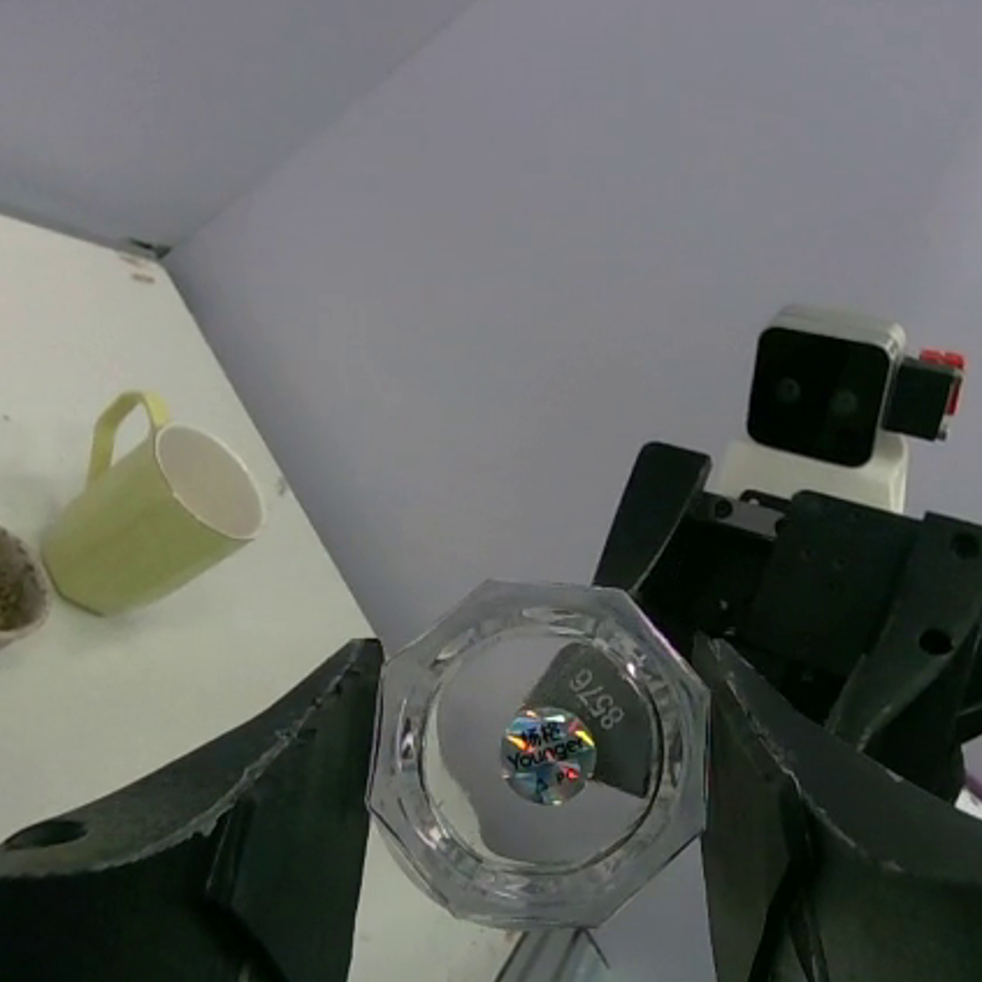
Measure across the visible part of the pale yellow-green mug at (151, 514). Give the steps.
Actual size ~ 12.7 cm
Endpoints: (85, 609), (208, 434)
Apparent size = sqrt((208 - 85)**2 + (609 - 434)**2) = 214 px
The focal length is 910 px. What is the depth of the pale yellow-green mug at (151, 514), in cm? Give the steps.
Distance from the camera = focal length * actual size / apparent size = 910 * 12.7 / 214 = 54.0 cm
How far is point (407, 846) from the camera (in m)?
0.13
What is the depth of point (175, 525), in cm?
50.9
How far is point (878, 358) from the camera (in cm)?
26.2
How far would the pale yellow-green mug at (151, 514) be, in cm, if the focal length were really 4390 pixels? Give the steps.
Distance from the camera = focal length * actual size / apparent size = 4390 * 12.7 / 214 = 260.5 cm
